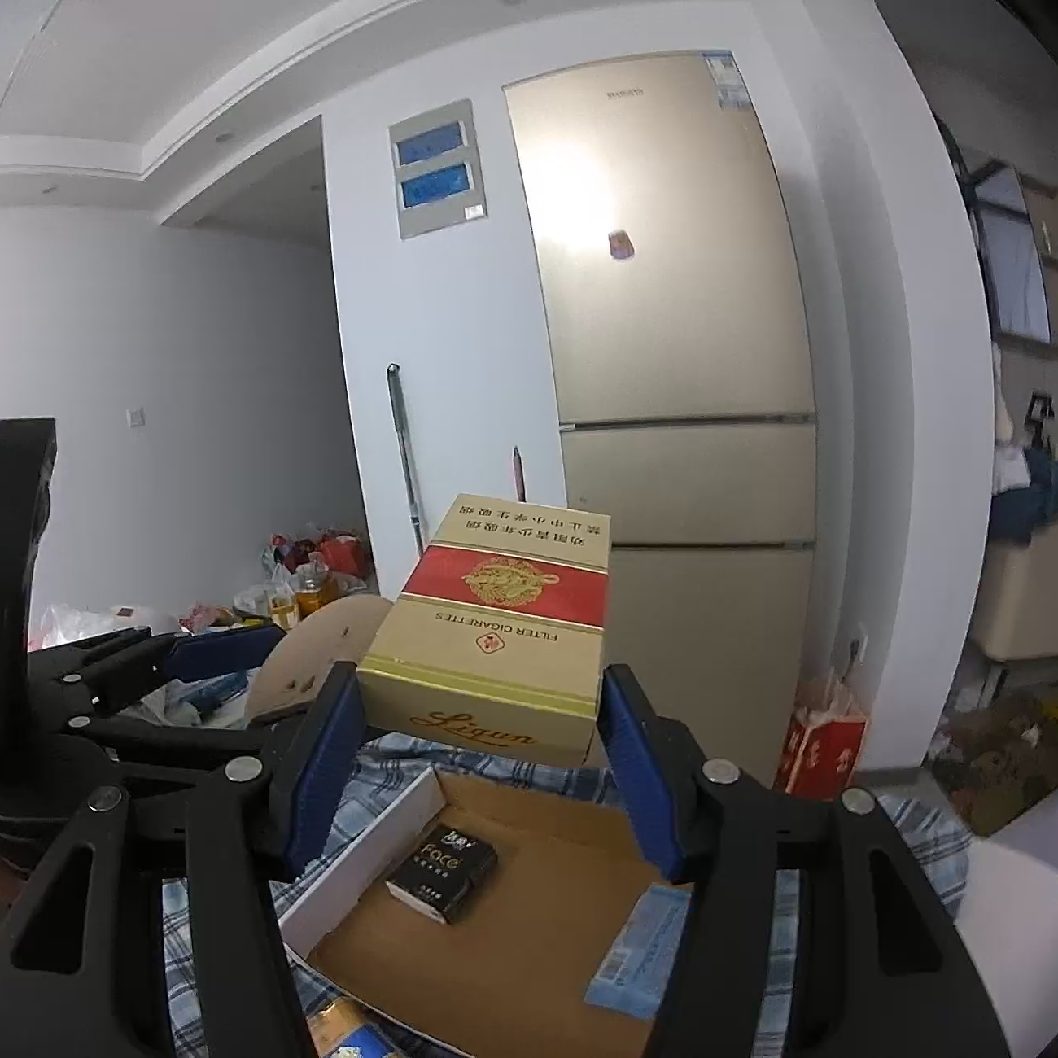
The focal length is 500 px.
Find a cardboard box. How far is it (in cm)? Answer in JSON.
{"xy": [488, 648], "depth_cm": 11.7}
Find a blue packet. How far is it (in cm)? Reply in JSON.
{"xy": [661, 916], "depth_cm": 21.4}
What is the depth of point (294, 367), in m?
3.10
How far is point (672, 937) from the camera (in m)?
0.20
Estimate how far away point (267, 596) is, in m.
2.74
